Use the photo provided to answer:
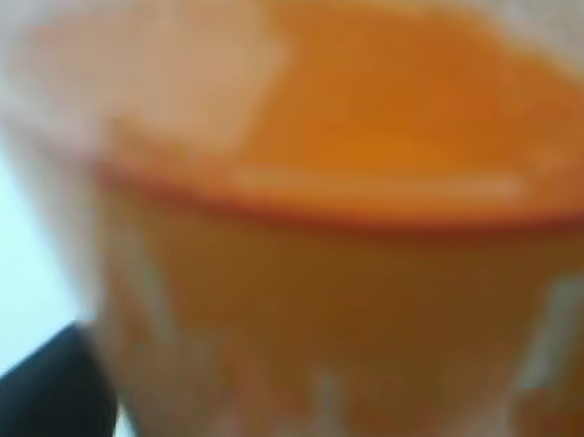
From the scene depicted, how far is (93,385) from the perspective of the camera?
0.113 metres

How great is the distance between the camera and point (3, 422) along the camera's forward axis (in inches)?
3.52

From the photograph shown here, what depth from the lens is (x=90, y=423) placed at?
11.2 centimetres

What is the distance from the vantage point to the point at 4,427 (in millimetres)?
89

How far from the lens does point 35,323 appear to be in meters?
0.209
